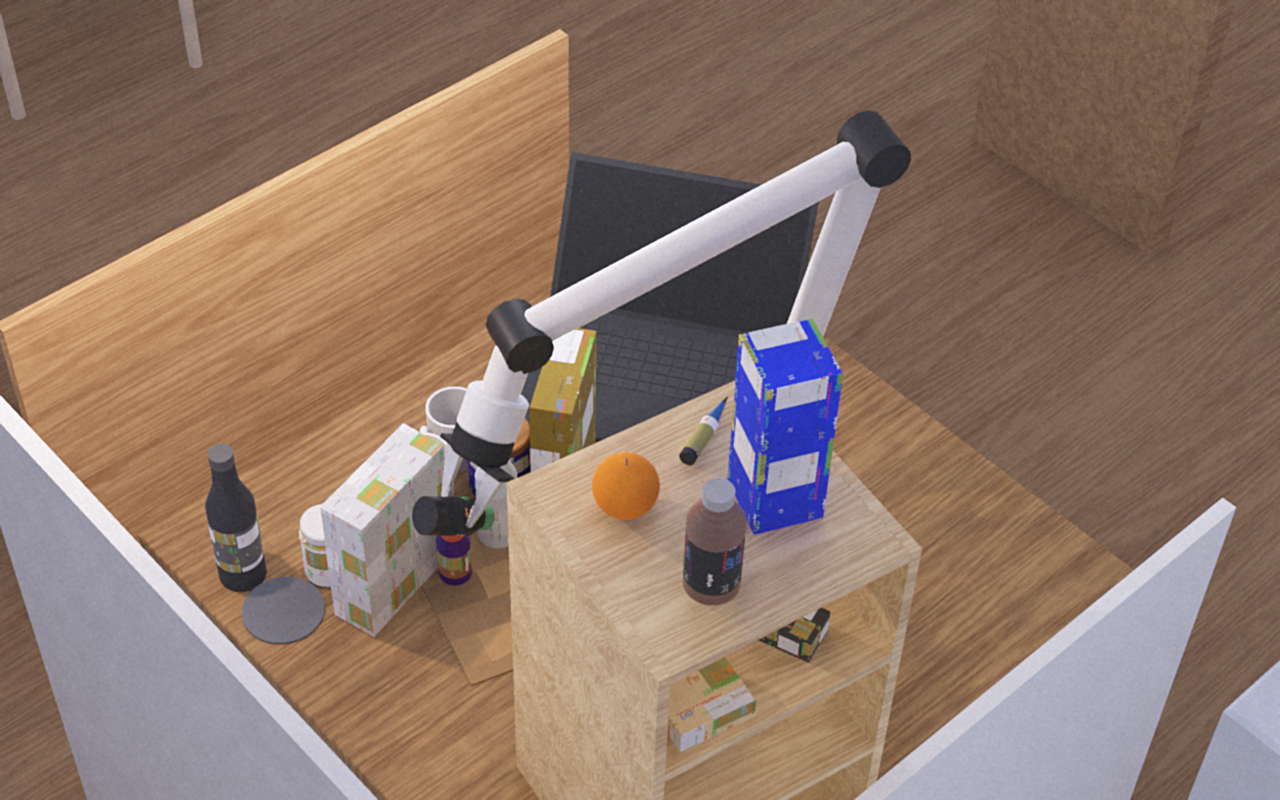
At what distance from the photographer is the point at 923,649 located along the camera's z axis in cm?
258.8

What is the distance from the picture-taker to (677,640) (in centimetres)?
195.5

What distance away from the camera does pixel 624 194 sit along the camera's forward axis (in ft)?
9.581

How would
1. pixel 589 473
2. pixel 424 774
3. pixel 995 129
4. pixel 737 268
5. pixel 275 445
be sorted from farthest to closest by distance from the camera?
pixel 995 129
pixel 275 445
pixel 737 268
pixel 424 774
pixel 589 473

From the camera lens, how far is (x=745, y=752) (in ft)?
7.436

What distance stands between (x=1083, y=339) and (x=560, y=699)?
6.465ft

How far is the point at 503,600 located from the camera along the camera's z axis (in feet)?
8.597

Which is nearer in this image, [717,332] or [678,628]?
[678,628]

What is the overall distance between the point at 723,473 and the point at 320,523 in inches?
26.84

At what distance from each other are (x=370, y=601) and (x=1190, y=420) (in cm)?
182.2

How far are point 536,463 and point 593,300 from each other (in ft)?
1.273

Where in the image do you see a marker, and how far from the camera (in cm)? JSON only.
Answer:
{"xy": [702, 435], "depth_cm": 210.8}

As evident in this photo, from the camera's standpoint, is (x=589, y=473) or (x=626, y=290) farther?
(x=626, y=290)

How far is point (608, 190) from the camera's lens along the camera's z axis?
2.923m

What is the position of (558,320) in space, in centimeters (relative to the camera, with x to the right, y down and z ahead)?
(-9.0, -8.8, 230.2)

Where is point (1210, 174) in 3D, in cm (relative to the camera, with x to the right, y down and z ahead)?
(115.6, -45.7, 422.7)

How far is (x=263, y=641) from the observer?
101.24 inches

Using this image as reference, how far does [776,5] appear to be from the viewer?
4579mm
